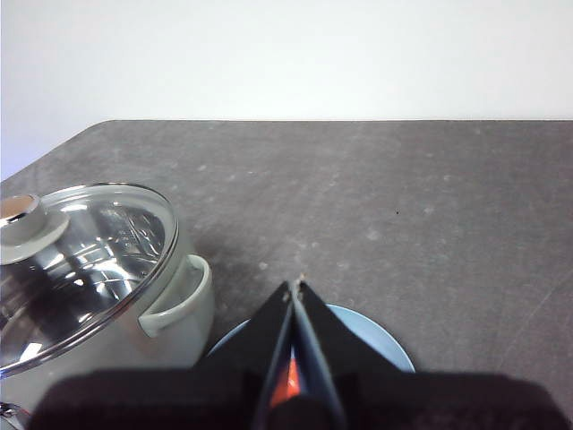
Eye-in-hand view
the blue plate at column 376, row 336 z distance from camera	37.7 cm
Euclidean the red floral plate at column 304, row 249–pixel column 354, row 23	not in view
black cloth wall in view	N
